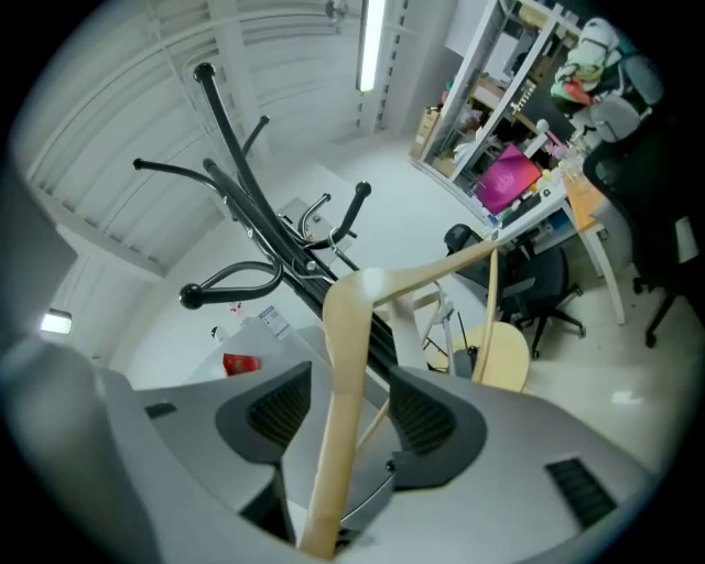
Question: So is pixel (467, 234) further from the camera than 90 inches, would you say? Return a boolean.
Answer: False

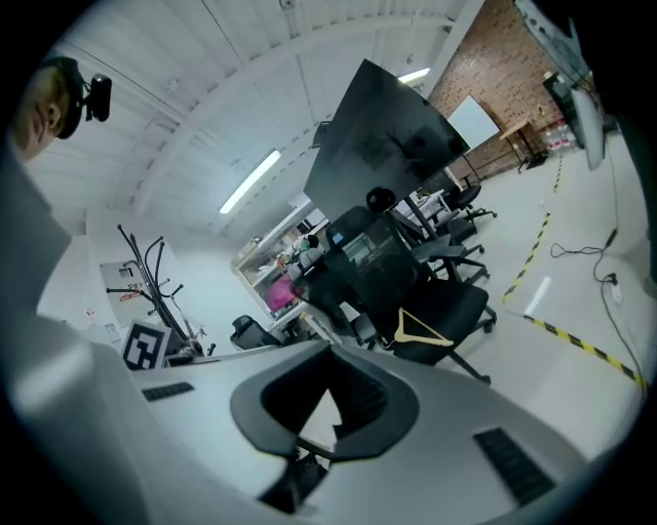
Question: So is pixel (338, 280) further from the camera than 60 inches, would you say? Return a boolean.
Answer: False

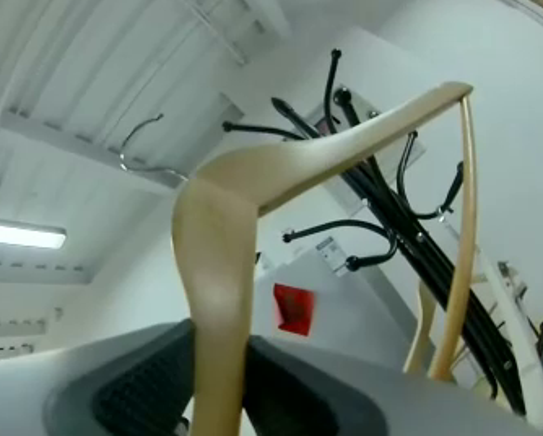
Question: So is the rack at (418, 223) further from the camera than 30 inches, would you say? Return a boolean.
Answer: False

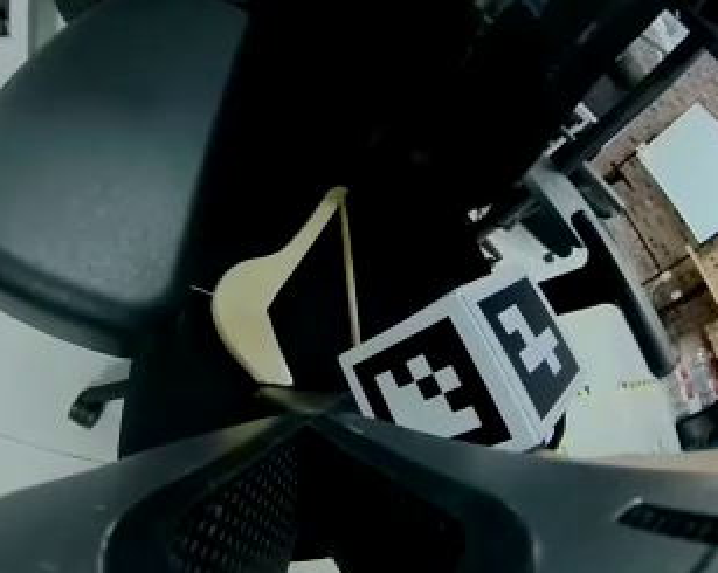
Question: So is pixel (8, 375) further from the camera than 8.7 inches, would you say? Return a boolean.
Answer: True

